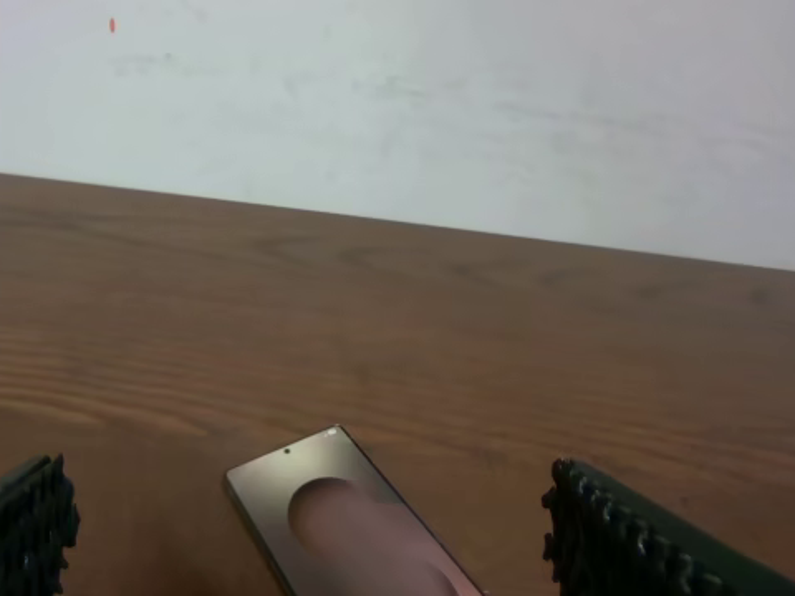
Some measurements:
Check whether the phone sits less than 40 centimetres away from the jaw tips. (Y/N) Y.
